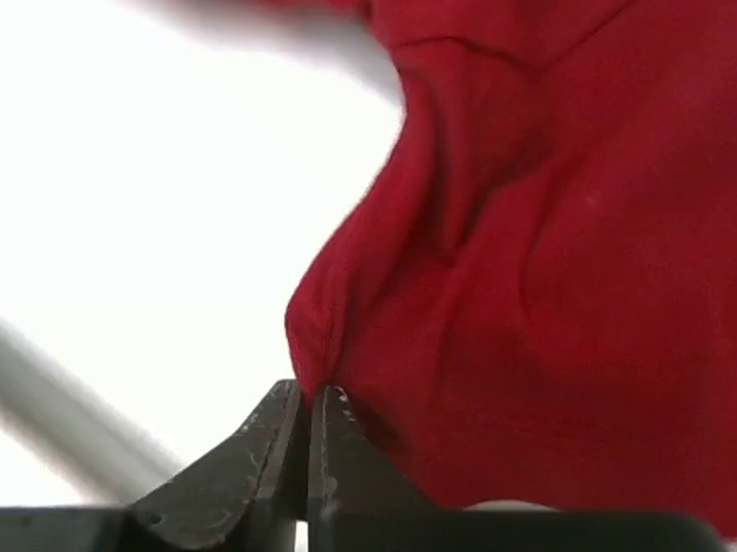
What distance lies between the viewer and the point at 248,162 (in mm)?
190

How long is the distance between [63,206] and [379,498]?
18.5cm

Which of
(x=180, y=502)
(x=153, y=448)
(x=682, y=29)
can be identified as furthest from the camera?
(x=153, y=448)

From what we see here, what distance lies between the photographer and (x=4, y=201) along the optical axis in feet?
0.77

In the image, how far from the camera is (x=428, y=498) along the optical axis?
0.08 metres

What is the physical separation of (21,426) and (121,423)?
0.182ft

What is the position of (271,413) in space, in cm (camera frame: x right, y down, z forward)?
(-1.8, 2.6, 12.2)

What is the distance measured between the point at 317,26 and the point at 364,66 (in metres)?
0.02

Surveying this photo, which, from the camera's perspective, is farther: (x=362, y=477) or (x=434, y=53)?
(x=434, y=53)

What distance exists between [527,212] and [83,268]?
14.9cm

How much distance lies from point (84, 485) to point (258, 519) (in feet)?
0.59

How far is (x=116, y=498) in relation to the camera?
0.737 feet

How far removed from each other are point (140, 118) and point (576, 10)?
0.13 meters

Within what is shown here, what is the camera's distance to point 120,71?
20.8cm

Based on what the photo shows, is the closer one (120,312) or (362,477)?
(362,477)

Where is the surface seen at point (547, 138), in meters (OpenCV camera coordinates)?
(0.042, -0.032, 0.159)

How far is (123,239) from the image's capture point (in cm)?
21.3

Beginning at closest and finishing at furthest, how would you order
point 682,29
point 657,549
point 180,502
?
point 657,549 → point 180,502 → point 682,29

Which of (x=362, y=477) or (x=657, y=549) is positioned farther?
(x=362, y=477)

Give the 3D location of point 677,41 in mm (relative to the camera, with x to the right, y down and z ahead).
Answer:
(66, -50, 148)

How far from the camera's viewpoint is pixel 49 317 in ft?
0.76

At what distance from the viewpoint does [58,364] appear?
0.759 ft

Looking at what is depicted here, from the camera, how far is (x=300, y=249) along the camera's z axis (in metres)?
0.18
